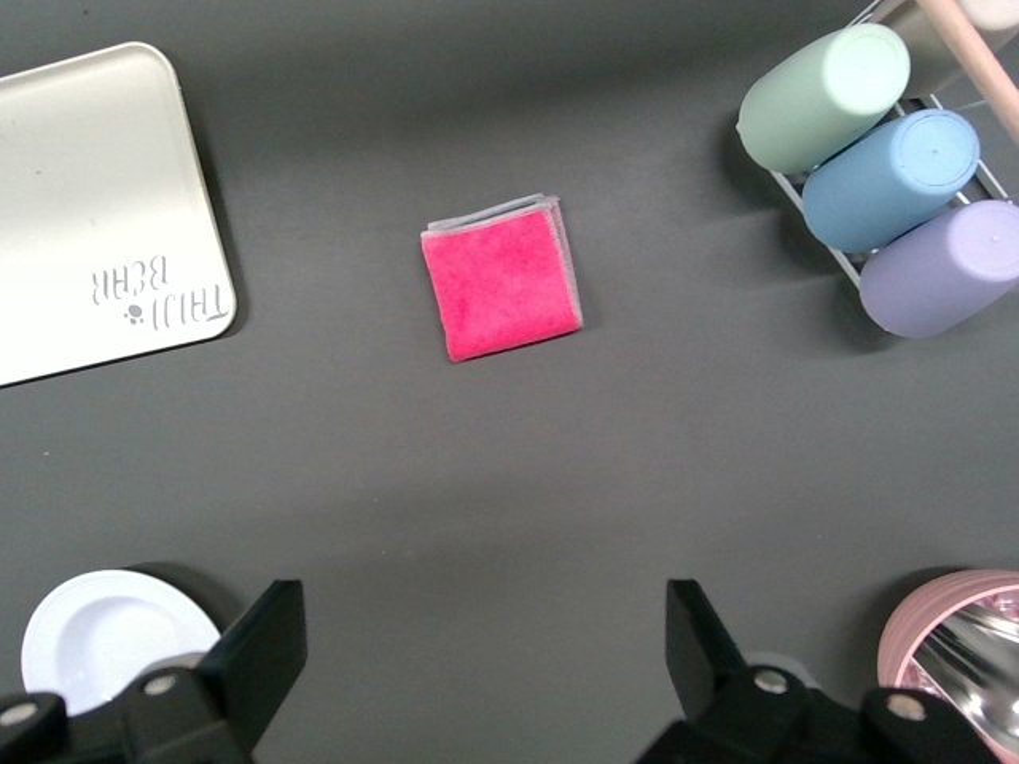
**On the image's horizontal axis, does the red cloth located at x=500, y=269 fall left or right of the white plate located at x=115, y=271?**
right

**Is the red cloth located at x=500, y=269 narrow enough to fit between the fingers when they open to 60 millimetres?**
no

